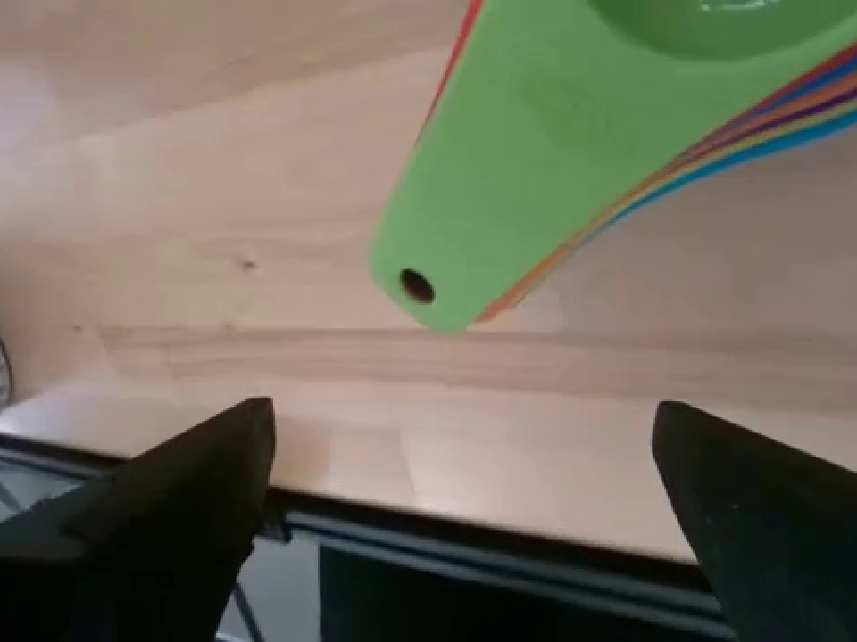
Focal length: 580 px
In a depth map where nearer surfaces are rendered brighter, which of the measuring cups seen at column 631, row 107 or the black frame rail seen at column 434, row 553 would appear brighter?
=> the measuring cups
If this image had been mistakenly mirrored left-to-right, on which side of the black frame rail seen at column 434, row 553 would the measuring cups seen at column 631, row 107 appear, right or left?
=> left
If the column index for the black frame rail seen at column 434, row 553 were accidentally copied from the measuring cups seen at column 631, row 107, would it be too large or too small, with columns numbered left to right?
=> too large
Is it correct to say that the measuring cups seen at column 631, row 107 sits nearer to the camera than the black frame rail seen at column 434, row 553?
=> yes
